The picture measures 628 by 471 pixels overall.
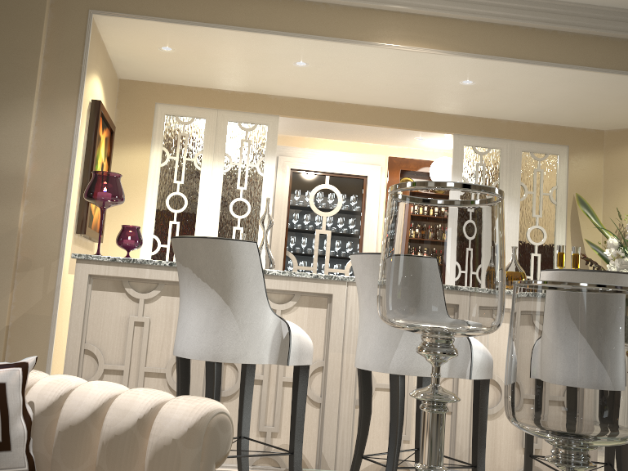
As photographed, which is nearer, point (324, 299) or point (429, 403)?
point (429, 403)

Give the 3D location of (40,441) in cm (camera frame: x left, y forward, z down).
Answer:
(54, 142, 41)

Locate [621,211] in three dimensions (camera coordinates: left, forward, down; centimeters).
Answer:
(-202, 485, -16)

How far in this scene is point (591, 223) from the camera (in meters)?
4.90

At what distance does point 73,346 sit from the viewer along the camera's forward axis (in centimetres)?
290

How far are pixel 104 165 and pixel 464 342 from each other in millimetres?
2388

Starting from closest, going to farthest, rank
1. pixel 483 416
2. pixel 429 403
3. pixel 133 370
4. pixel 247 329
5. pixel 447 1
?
pixel 429 403 < pixel 247 329 < pixel 483 416 < pixel 133 370 < pixel 447 1

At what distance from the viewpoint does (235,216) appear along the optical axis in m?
4.57

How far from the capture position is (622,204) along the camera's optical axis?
191 inches

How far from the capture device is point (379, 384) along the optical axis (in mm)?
3091

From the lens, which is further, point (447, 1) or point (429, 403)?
point (447, 1)

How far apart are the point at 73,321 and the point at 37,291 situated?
524 millimetres

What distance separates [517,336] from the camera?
1.34 meters

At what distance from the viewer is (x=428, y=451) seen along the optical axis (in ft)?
4.71

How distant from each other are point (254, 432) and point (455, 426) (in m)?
0.85

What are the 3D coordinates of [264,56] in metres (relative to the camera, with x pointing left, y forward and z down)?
(0.27, 3.92, -0.98)

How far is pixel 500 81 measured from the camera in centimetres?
409

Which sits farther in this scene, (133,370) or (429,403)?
(133,370)

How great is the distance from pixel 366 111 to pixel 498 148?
3.03ft

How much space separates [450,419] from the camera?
313 centimetres

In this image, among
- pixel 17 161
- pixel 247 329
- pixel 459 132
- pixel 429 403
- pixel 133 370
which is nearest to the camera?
pixel 429 403

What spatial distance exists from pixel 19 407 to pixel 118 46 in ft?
9.68

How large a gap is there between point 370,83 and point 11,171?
209cm
